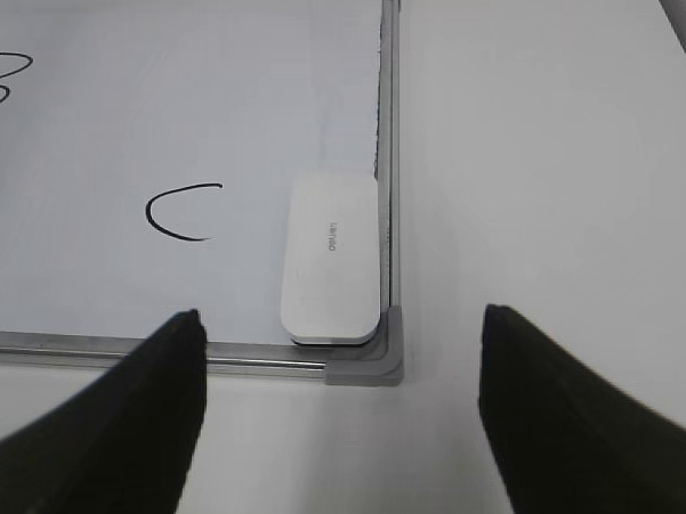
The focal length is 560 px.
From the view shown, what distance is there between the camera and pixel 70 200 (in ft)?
1.407

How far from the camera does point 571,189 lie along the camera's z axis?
1.419 feet

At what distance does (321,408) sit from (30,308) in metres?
0.205

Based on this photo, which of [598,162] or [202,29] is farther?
[202,29]

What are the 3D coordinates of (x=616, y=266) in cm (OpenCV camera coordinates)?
(19.1, 0.6, 39.2)

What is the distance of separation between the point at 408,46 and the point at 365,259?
10.70 inches

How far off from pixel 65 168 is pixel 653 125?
486 mm

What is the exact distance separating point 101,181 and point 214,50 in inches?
7.14

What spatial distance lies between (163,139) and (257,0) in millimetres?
218

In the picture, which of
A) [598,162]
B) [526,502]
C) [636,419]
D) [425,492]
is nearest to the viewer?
[636,419]

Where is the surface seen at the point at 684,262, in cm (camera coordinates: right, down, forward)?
(23.7, 0.4, 39.2)

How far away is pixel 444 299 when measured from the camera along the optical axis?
1.246 ft

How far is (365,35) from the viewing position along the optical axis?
1.779ft

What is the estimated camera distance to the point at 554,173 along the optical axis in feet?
1.453

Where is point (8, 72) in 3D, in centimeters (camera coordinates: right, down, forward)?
(-31.2, -17.3, 52.1)

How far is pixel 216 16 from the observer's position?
56.7 cm

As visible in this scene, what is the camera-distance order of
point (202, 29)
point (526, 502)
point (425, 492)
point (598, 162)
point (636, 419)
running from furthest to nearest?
point (202, 29), point (598, 162), point (425, 492), point (526, 502), point (636, 419)

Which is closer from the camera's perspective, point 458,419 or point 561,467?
point 561,467

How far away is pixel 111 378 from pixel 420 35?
0.532 meters

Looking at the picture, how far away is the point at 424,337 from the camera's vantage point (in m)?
0.364

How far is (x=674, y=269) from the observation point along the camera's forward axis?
0.389m

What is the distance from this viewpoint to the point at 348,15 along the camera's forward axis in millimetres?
564

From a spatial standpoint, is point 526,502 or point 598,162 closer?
point 526,502
